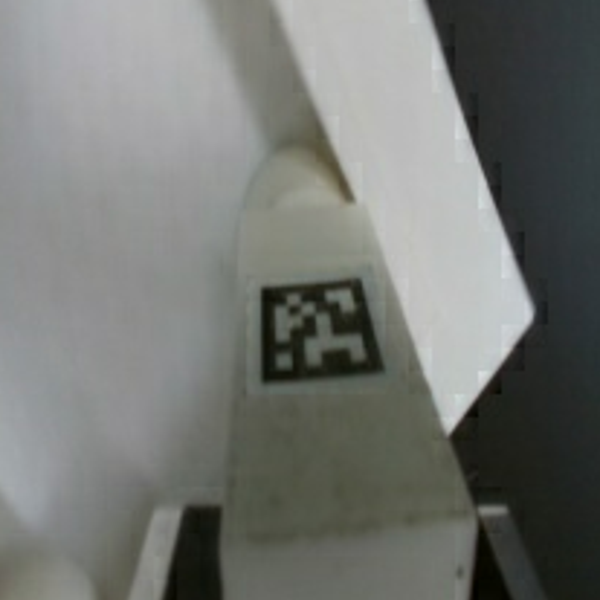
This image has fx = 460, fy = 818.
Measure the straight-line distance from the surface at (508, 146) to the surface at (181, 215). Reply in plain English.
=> Straight line: 0.104 metres.
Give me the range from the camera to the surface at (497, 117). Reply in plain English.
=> It's about 0.144 metres away.
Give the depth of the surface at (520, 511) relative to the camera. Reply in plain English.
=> About 0.180 metres from the camera.
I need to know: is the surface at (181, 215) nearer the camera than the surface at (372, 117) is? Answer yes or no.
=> No.
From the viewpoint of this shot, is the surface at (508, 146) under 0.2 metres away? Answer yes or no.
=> Yes.
